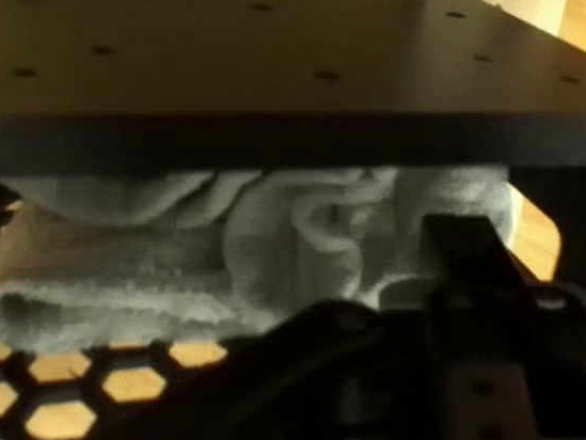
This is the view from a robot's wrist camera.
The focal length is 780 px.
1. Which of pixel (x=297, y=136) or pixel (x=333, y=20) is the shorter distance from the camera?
Pixel (x=297, y=136).
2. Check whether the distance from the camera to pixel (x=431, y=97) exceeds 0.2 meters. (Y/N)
N.
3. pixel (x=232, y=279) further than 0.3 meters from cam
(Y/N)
N.
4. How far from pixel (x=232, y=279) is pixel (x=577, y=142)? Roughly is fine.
0.08 meters.
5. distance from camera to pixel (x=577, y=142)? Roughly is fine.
0.14 meters.
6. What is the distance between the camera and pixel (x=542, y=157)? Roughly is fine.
0.14 meters.
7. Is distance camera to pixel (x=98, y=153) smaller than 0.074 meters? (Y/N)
N.
